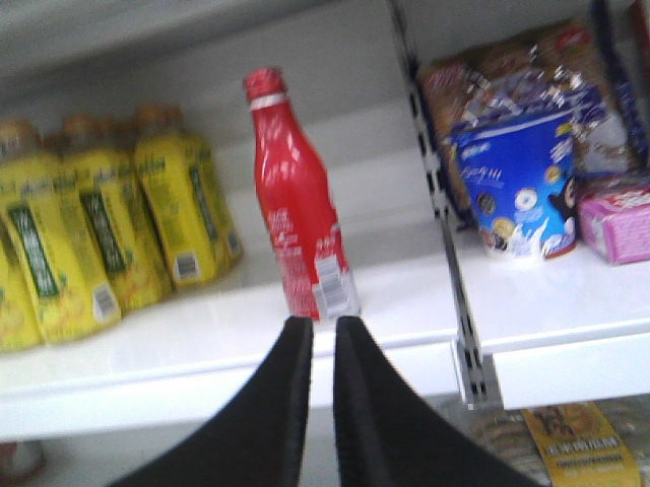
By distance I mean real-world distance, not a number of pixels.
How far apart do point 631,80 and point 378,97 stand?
0.884ft

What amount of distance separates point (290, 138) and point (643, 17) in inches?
15.65

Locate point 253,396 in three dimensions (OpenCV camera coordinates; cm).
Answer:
(-1.1, 2.7, 8.1)

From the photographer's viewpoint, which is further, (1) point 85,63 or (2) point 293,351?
(1) point 85,63

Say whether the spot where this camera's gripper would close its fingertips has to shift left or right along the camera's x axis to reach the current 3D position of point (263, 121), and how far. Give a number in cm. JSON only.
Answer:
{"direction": "left", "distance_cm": 4.1}

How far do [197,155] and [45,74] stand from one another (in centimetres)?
22.2

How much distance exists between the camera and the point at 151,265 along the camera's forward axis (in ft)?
1.764

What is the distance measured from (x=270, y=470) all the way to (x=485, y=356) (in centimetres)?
23.0

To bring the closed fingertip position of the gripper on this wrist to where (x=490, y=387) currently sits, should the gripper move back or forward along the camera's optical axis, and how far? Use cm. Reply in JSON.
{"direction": "forward", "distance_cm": 15.6}

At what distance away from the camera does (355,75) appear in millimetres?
606

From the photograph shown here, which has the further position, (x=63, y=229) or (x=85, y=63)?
(x=85, y=63)

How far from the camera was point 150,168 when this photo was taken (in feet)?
1.803

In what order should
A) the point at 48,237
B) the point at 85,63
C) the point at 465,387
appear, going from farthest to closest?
1. the point at 85,63
2. the point at 48,237
3. the point at 465,387

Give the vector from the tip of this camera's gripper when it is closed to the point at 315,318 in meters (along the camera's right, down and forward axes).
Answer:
(-0.006, 0.032, 0.226)

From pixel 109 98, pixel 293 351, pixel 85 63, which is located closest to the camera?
pixel 293 351

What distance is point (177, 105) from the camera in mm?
652

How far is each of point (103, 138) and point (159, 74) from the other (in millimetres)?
148

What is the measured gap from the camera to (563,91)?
1.602 ft

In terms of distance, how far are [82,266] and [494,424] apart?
44.8 centimetres

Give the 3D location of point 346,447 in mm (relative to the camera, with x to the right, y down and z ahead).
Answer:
(4, 39, 90)

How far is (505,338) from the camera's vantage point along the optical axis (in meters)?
0.281

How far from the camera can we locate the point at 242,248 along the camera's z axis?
0.680m

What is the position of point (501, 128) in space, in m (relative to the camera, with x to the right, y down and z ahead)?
(0.124, -0.070, 0.353)

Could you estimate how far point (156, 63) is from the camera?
2.118 ft

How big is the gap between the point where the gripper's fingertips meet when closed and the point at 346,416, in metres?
0.030

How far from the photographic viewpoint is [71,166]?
0.492 m

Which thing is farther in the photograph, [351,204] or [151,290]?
[351,204]
